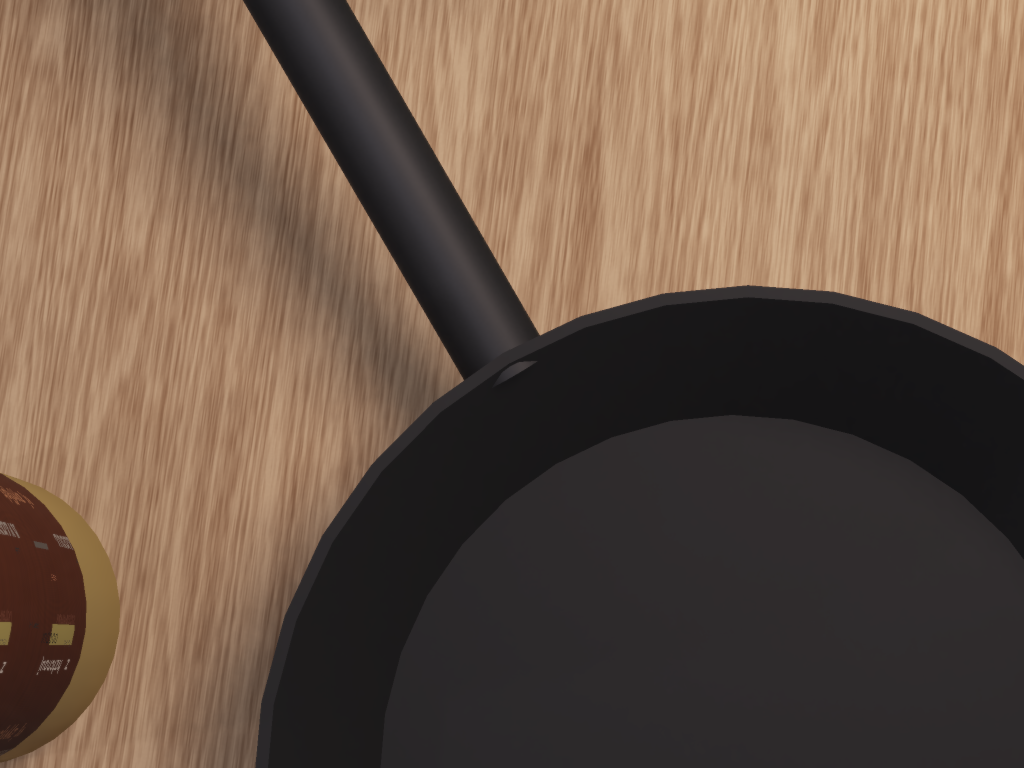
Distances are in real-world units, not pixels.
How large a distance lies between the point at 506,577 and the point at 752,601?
6.4 cm

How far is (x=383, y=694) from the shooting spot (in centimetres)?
48.7

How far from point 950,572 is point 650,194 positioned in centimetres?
12.8

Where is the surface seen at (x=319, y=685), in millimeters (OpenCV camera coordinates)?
(-47, 74, 463)

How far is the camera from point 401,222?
0.459 m

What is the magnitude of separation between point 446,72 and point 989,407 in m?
0.170

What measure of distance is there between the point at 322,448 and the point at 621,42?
137 millimetres

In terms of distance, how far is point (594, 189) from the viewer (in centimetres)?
51.2

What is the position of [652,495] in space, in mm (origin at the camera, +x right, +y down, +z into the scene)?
(37, 29, 497)

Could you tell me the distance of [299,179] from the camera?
1.681 feet

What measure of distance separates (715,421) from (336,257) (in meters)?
0.110

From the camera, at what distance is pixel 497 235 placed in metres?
0.510

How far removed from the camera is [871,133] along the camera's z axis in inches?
20.25

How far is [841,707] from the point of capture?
0.489 metres

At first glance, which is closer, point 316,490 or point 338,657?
point 338,657

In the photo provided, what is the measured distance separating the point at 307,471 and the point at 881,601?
0.506 feet

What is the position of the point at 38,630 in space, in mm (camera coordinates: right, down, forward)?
(-103, 53, 411)

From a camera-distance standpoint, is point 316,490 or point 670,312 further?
point 316,490

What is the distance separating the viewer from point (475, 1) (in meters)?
0.519

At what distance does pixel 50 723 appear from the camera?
1.522ft
